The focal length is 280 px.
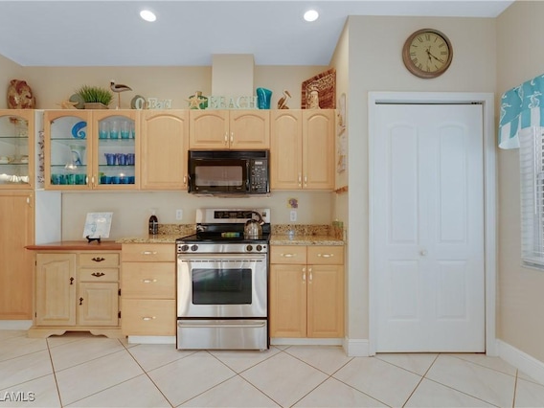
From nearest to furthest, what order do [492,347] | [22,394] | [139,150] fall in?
[22,394] → [492,347] → [139,150]

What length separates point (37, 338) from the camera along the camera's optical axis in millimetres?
2628

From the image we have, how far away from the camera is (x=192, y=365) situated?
2.18 metres

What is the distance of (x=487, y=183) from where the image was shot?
7.42 ft

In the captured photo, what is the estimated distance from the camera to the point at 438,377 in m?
1.98

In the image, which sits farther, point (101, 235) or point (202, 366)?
point (101, 235)

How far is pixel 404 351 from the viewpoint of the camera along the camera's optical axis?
2.30 meters

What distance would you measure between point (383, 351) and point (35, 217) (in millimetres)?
3536

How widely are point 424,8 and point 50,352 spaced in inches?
166

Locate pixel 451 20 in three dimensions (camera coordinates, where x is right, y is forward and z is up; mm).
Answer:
(1504, 2306, 1535)

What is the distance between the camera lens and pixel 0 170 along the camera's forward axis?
286cm

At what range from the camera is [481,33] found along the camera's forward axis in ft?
7.56

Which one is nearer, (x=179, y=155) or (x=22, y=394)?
(x=22, y=394)

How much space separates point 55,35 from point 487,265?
4389mm

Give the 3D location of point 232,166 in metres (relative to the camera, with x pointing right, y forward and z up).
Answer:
(-0.38, 2.70, 0.37)

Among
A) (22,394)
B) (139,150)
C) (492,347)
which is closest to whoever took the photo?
(22,394)

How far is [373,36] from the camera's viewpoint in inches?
90.5

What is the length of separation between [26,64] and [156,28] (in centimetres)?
185

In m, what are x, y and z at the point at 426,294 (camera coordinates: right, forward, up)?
(1.30, 2.31, -0.76)

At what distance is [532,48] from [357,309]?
233cm

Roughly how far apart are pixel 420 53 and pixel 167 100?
8.03 ft

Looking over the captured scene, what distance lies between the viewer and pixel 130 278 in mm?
2516

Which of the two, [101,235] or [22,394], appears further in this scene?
[101,235]
